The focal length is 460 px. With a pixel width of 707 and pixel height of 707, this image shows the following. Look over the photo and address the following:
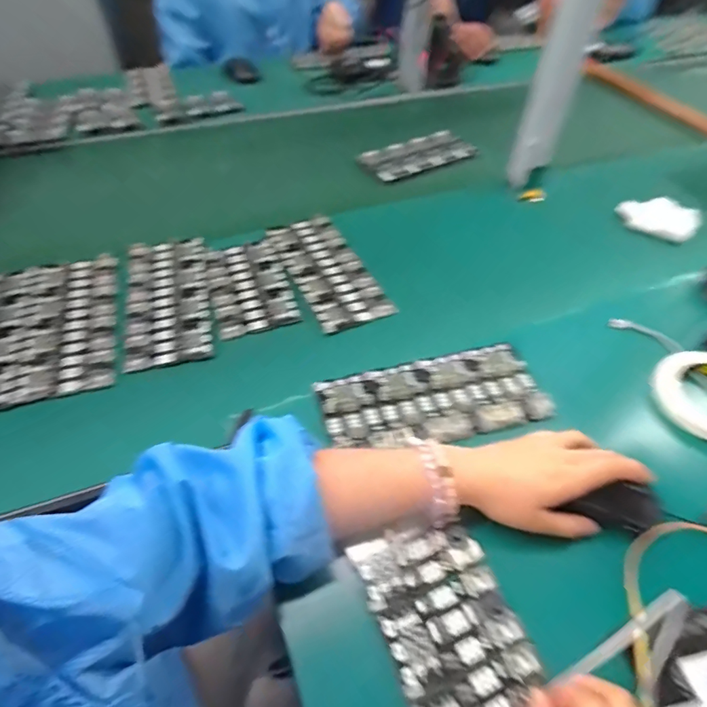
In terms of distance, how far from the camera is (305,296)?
602 mm

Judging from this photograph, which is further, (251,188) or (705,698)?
(251,188)

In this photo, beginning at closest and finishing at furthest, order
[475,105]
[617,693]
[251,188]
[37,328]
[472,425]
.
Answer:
[617,693] → [472,425] → [37,328] → [475,105] → [251,188]

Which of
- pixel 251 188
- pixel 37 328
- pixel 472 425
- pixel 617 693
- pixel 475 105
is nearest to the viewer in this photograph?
pixel 617 693

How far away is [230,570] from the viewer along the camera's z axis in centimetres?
30.7

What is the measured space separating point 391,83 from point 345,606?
1074mm

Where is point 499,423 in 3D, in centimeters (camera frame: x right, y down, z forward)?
(14.4, 6.9, 45.8)

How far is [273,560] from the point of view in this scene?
1.059ft

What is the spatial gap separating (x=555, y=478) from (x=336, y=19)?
1.188 meters

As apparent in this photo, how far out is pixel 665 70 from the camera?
1.249 m

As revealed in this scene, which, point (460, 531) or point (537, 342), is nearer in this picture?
point (460, 531)

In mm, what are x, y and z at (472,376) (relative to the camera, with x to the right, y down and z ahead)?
(127, 24, 494)

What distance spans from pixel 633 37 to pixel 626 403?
1.299 m

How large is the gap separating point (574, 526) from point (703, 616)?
0.319ft

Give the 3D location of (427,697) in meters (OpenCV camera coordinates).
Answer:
(0.050, 0.233, 0.314)

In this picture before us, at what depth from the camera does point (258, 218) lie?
1.147m

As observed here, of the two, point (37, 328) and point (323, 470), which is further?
point (37, 328)

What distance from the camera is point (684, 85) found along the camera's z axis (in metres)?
1.238

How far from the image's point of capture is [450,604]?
352mm

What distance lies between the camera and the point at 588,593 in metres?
0.360

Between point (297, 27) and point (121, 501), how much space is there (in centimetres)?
131.1

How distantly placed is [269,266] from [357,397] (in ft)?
0.859

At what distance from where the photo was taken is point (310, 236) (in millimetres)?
681
